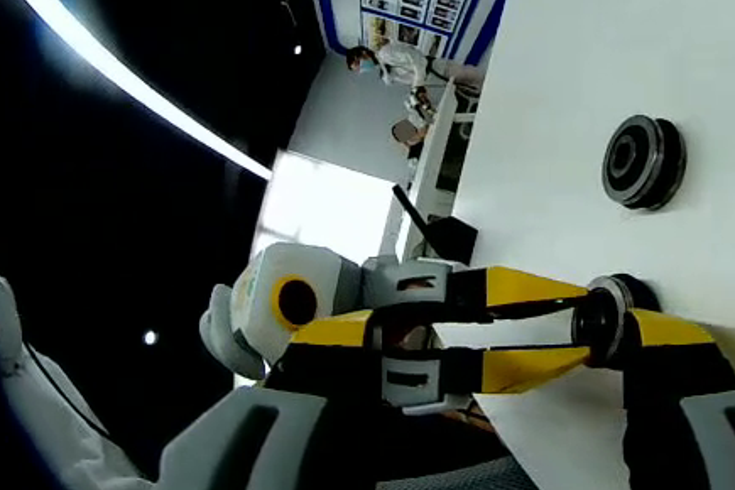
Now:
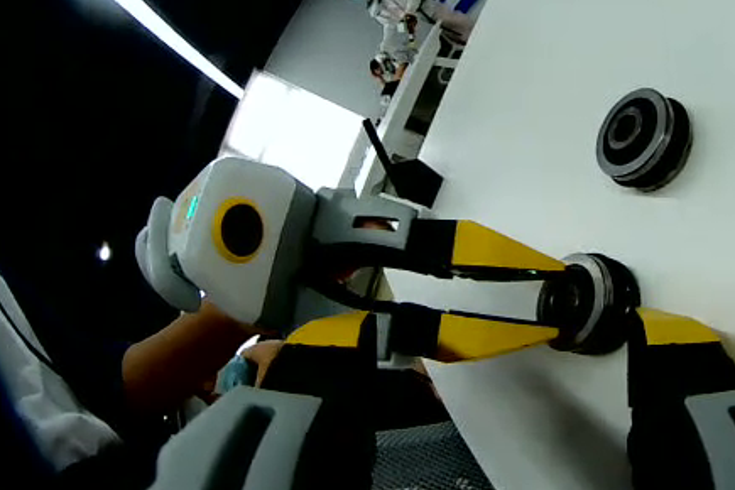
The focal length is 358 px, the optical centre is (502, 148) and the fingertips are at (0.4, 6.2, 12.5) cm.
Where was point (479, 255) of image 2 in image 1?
[509, 295]
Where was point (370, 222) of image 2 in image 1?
[412, 283]
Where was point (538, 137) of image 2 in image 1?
[554, 177]
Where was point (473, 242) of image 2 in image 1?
[503, 284]
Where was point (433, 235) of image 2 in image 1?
[467, 284]
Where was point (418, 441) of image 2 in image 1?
[480, 477]
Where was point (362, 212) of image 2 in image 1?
[403, 275]
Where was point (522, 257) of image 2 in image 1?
[548, 289]
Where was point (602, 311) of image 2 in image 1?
[624, 325]
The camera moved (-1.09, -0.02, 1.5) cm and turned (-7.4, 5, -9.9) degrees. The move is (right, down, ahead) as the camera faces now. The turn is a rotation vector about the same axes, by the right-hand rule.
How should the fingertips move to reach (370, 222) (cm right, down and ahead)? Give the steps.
Match in image 1: (412, 283)
Lens distortion: too large to triangulate
Estimated depth ≈ 16.0 cm
Right of the camera ≈ -6.3 cm
Down from the camera ≈ 3.5 cm
From the fingertips = (right, down, depth) - fingertips = (-6.3, 3.5, 16.0) - (0.4, 6.2, 12.5) = (-6.7, -2.7, 3.5) cm
Between the fingers? no
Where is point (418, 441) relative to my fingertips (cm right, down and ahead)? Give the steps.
Match in image 1: (480, 477)
Lens distortion: too large to triangulate
Estimated depth ≈ 17.2 cm
Right of the camera ≈ -5.5 cm
Down from the camera ≈ 19.3 cm
From the fingertips = (right, down, depth) - fingertips = (-5.5, 19.3, 17.2) - (0.4, 6.2, 12.5) = (-5.9, 13.1, 4.7) cm
Between the fingers? no
